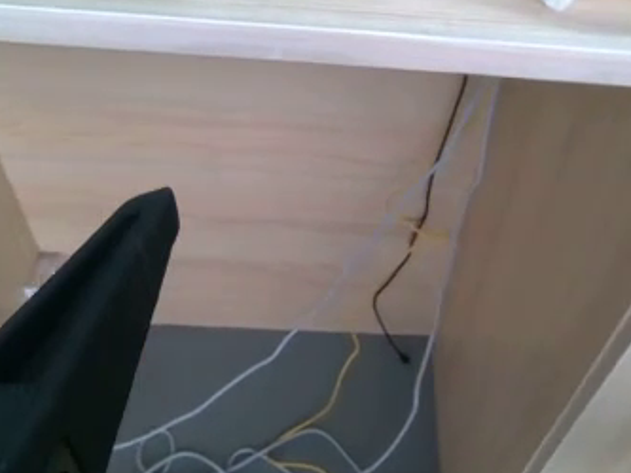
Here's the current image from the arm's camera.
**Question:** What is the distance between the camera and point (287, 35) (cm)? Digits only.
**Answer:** 29.0

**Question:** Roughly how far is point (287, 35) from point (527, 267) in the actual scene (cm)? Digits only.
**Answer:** 48.3

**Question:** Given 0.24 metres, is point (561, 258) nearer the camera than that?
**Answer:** no

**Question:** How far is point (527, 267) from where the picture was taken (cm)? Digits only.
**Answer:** 68.2

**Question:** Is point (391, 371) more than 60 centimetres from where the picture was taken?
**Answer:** yes

